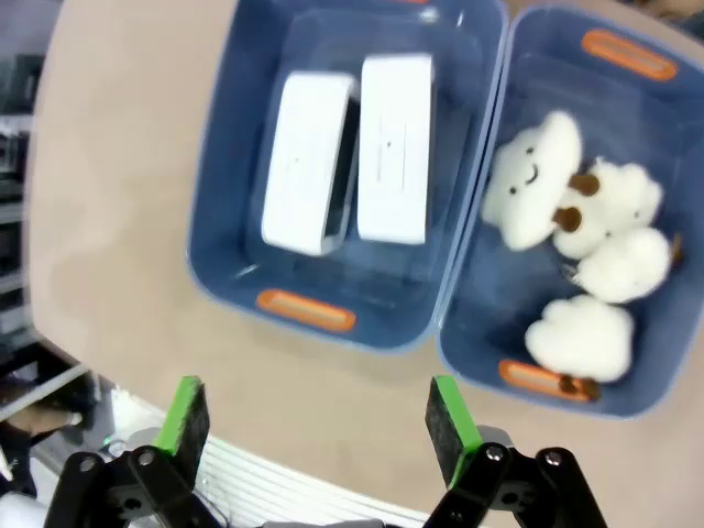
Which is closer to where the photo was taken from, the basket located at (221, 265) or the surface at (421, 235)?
the surface at (421, 235)
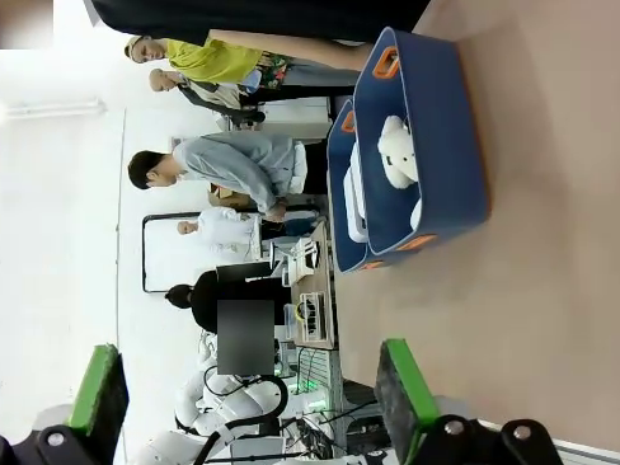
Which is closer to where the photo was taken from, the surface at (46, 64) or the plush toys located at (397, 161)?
the plush toys located at (397, 161)
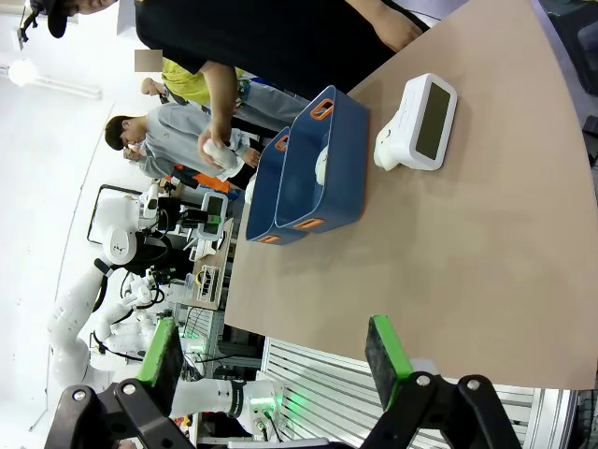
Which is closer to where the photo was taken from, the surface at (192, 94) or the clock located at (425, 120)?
the clock located at (425, 120)
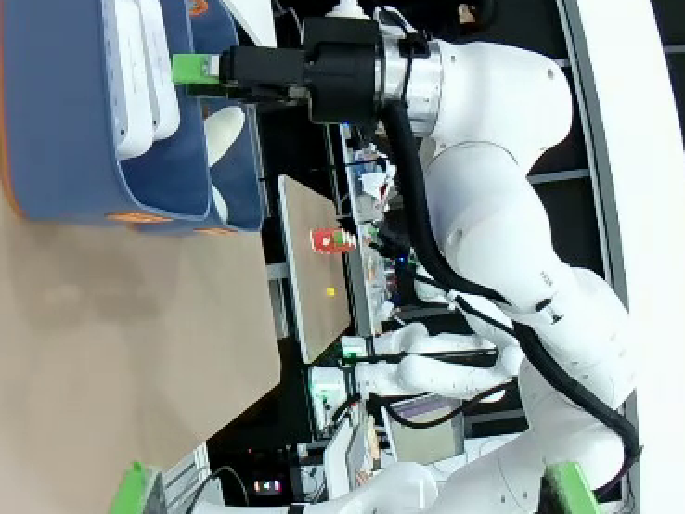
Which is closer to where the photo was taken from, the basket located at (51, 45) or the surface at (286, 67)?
the basket located at (51, 45)
